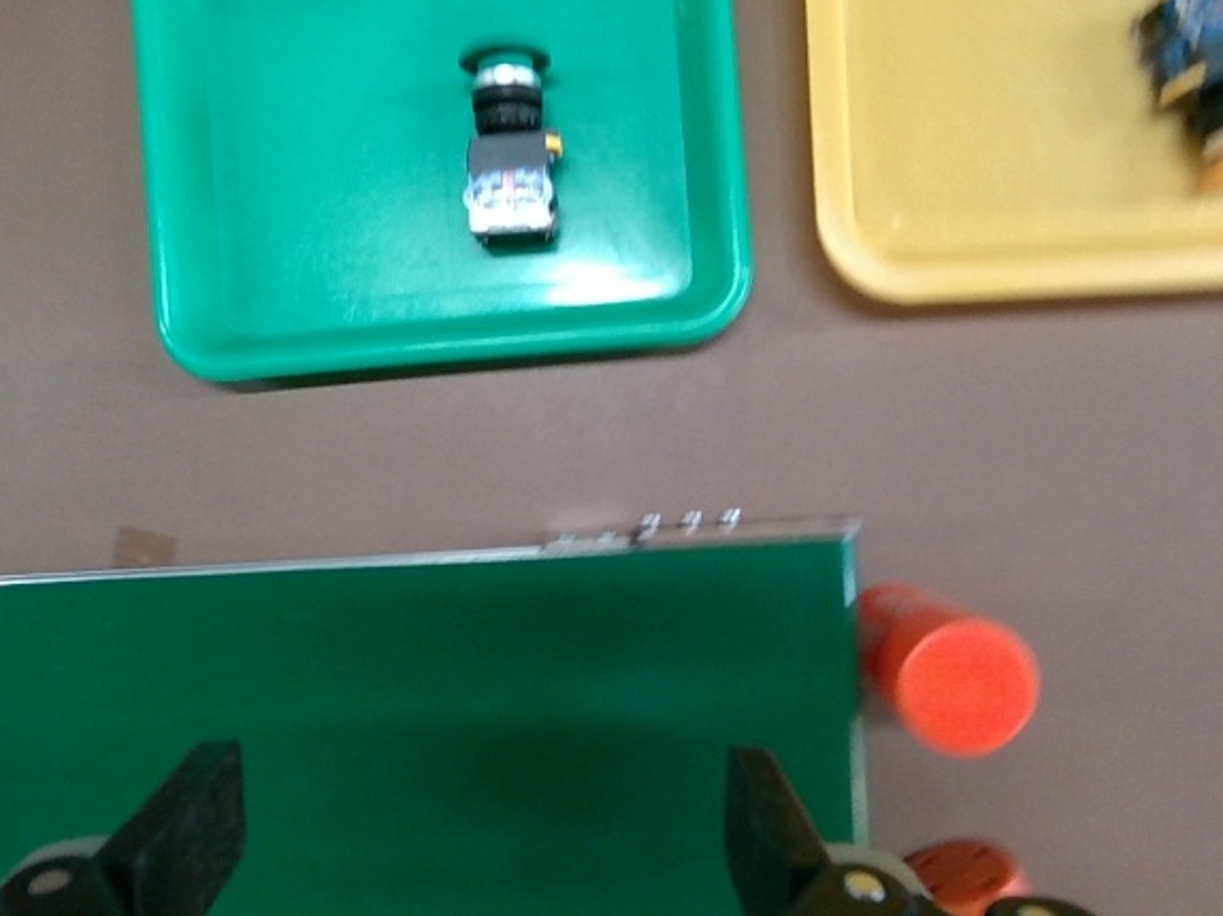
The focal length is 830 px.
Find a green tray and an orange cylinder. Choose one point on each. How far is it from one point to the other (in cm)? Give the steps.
Green tray: at (307, 90), depth ≈ 37.0 cm
Orange cylinder: at (951, 667), depth ≈ 27.9 cm
Offset in the image plane ≈ 34.2 cm
Depth offset = 37.0 − 27.9 = 9.1 cm
Straight-line distance = √(offset in the image plane² + depth offset²) = √(34.2² + 9.1²) = 35.4 cm
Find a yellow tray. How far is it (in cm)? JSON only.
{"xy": [998, 156], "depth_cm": 34.7}
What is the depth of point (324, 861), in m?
0.30
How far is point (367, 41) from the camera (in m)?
0.37
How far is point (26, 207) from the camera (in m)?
0.38
